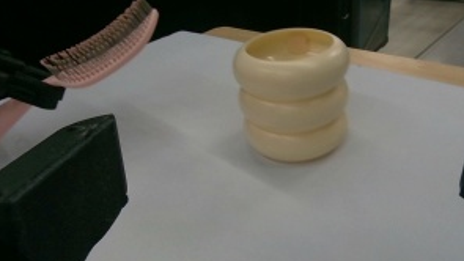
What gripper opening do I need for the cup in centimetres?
9.5

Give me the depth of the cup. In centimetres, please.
27.6

